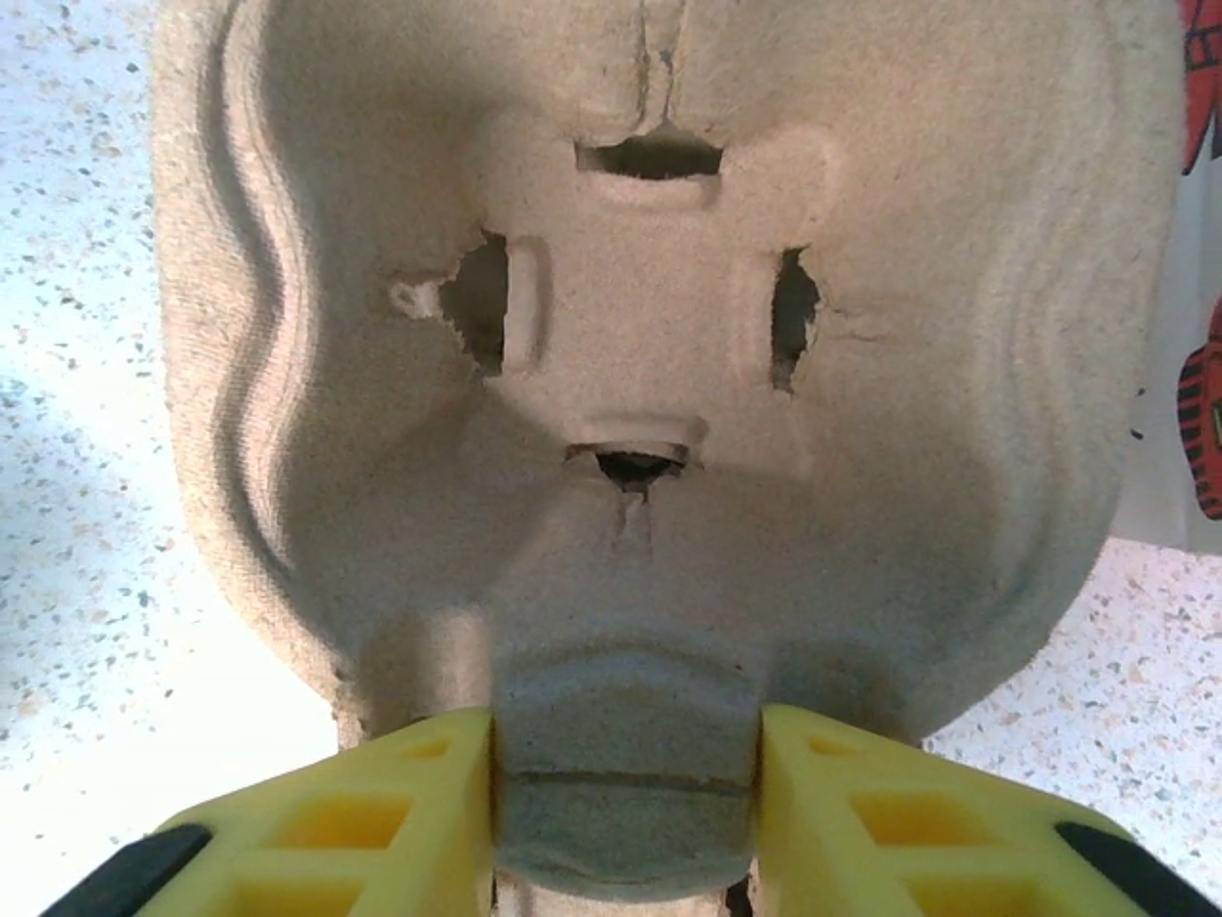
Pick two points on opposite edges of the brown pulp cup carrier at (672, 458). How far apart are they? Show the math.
Actual span ≈ 10.3 cm
Endpoints: (176, 458), (1121, 458)
Apparent span = 1121 - 176 = 945 px
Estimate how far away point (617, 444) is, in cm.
12.4
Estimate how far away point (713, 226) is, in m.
0.119
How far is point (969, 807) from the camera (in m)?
0.067
